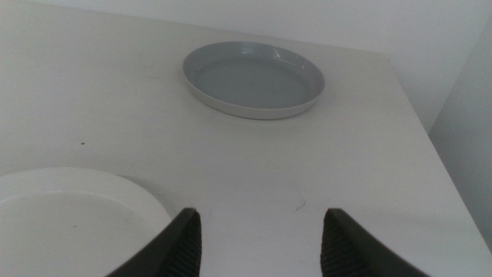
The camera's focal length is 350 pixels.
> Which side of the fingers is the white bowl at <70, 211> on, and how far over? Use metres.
Left 0.144 metres
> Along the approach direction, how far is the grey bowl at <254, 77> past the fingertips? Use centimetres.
About 38.7 centimetres
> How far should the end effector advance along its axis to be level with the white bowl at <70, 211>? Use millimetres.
About 134 millimetres
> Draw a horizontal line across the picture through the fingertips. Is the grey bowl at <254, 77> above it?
Yes
